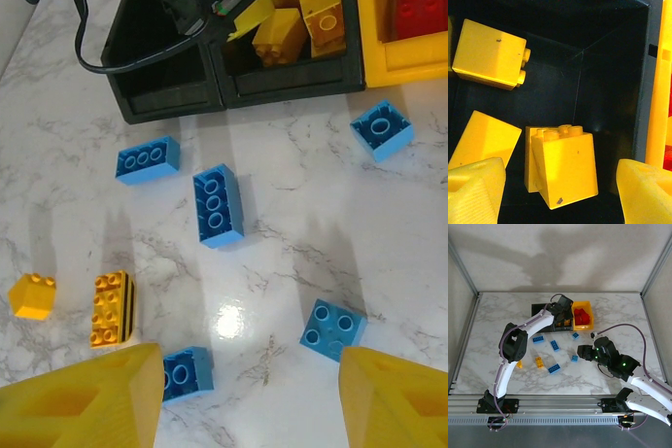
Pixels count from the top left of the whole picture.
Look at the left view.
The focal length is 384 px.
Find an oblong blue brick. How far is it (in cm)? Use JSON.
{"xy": [219, 205], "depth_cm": 31.1}
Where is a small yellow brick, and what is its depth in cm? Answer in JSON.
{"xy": [33, 295], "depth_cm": 37.1}
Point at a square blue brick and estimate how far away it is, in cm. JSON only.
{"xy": [334, 329], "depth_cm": 23.9}
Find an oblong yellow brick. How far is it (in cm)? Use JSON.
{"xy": [111, 307], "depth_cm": 32.7}
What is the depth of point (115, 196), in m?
0.404
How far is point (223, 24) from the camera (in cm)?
25.7
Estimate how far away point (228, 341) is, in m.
0.290
